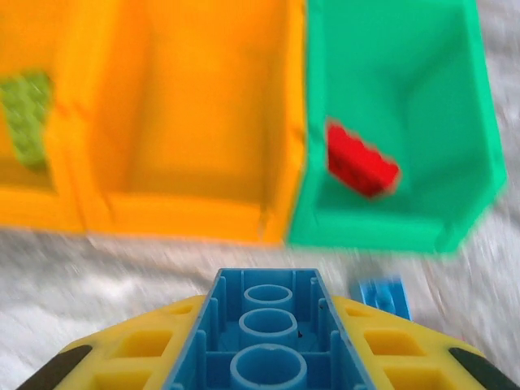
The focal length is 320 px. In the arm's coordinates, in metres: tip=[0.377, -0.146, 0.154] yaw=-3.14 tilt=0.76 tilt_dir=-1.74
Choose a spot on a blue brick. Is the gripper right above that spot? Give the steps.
Blue brick: at (264, 321)
Going straight down, the gripper lands at: (268, 315)
Gap right in the image ~ -0.002 m
Gap up in the image ~ -0.001 m
Image right, in the arm's axes = (cos(yaw), sin(yaw)) = (cos(-3.14), sin(-3.14)) = (-1.000, -0.002)
Image up, in the arm's axes = (-sin(yaw), cos(yaw)) = (0.002, -1.000)
Move = gap right * image right + gap up * image up = -0.002 * (-1.000, -0.002) + (-0.001) * (0.002, -1.000) = (0.002, 0.001) m
Target = tip + move = (0.377, -0.146) + (0.002, 0.001) = (0.379, -0.145) m
Distance to move = sqrt(0.002**2 + 0.001**2) = 0.002 m
Lined up (within 0.02 m)? 0.002 < 0.02, so yes
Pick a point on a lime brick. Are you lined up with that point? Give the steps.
Lime brick: at (24, 118)
Going straight down, the gripper lands at: (268, 315)
Gap right in the image ~ -0.148 m
Gap up in the image ~ 0.117 m
Image right, in the arm's axes = (cos(yaw), sin(yaw)) = (cos(-3.14), sin(-3.14)) = (-1.000, -0.002)
Image up, in the arm's axes = (-sin(yaw), cos(yaw)) = (0.002, -1.000)
Move = gap right * image right + gap up * image up = -0.148 * (-1.000, -0.002) + 0.117 * (0.002, -1.000) = (0.148, -0.117) m
Target = tip + move = (0.377, -0.146) + (0.148, -0.117) = (0.525, -0.263) m
Distance to move = sqrt(0.148**2 + (-0.117)**2) = 0.189 m
Lined up (within 0.02 m)? 0.189 >= 0.02, so no
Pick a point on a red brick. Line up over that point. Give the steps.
Red brick: at (360, 166)
Going straight down, the gripper lands at: (268, 315)
Gap right in the image ~ 0.080 m
Gap up in the image ~ 0.091 m
Image right, in the arm's axes = (cos(yaw), sin(yaw)) = (cos(-3.14), sin(-3.14)) = (-1.000, -0.002)
Image up, in the arm's axes = (-sin(yaw), cos(yaw)) = (0.002, -1.000)
Move = gap right * image right + gap up * image up = 0.080 * (-1.000, -0.002) + 0.091 * (0.002, -1.000) = (-0.080, -0.091) m
Target = tip + move = (0.377, -0.146) + (-0.080, -0.091) = (0.297, -0.237) m
Distance to move = sqrt((-0.080)**2 + (-0.091)**2) = 0.121 m
Lined up already (within 0.02 m)? 0.121 >= 0.02, so no
